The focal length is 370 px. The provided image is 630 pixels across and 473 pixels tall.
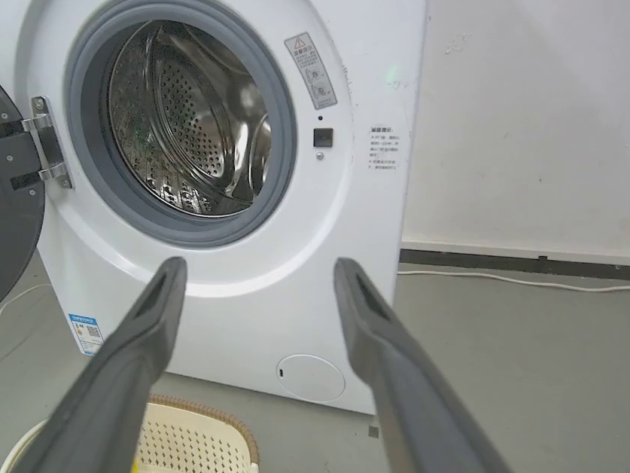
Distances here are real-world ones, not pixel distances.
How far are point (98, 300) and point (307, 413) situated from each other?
432 mm

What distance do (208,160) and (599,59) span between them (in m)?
0.829

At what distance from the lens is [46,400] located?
632 mm

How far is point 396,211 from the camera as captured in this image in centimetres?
45.1

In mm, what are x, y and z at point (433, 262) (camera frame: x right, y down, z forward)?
(317, 71, 1082)

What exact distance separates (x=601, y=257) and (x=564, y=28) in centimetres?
53.9

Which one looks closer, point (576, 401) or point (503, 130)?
point (576, 401)

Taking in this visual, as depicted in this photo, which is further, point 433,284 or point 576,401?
point 433,284

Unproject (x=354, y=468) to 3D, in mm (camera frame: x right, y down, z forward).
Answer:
(62, 360, 579)

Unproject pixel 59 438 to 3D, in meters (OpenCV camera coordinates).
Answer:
(-0.042, 0.034, 0.054)

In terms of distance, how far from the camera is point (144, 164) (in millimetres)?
653

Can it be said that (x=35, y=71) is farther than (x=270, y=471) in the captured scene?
No

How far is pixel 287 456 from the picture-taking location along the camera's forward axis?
586 millimetres

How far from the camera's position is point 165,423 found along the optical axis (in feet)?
1.649

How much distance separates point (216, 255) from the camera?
21.50 inches

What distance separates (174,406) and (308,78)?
1.514 ft

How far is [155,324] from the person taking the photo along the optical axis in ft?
0.268

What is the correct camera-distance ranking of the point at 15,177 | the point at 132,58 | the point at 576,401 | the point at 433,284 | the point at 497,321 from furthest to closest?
the point at 433,284 → the point at 497,321 → the point at 576,401 → the point at 132,58 → the point at 15,177

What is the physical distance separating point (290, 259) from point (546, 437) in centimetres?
51.3

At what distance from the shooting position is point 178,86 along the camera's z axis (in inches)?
29.57

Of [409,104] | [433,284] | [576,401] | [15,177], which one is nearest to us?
[409,104]

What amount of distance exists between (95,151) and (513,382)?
0.834 m

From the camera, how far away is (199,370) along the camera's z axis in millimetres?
656
